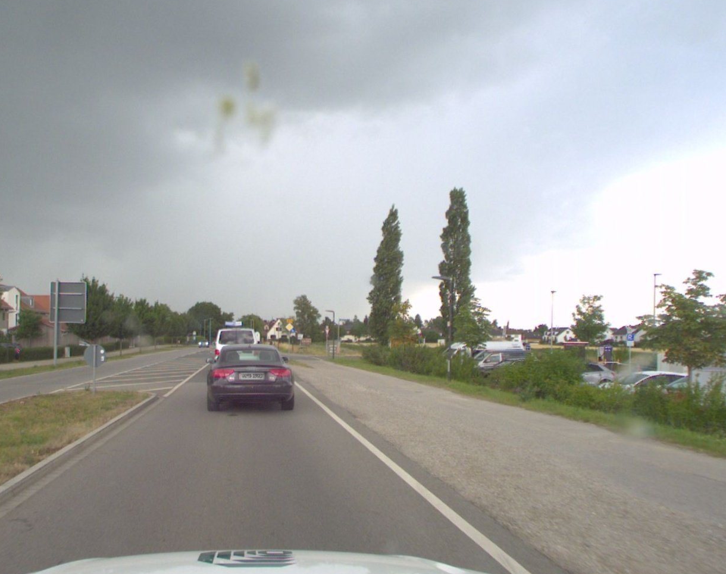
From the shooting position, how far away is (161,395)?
14.4 meters

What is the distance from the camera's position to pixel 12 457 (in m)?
6.09

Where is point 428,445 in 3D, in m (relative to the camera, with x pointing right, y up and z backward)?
(0.89, -2.29, -8.66)

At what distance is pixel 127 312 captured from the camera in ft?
196

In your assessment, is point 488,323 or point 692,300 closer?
point 692,300

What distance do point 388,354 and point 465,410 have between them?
97.2 ft

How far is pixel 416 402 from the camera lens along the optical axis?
15.3m

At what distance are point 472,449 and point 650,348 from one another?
1334cm

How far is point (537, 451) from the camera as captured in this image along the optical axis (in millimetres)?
8895

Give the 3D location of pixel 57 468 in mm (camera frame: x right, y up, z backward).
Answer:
(-3596, -2107, -6124)

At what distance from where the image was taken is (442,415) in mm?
12671

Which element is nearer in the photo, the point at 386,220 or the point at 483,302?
the point at 483,302

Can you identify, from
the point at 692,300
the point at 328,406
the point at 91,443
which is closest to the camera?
the point at 91,443

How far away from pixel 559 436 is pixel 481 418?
6.72ft

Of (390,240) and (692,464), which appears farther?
(390,240)

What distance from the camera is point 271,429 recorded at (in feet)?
30.2

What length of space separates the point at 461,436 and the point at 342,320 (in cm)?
4046

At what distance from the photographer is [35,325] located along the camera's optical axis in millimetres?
57269

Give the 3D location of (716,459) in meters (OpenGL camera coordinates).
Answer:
(4.81, -2.44, -9.24)

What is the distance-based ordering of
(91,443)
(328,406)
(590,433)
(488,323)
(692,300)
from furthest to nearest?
(488,323), (692,300), (328,406), (590,433), (91,443)

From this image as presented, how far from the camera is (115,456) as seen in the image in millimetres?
6749

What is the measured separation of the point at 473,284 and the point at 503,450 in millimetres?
53508

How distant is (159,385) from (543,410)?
11213mm
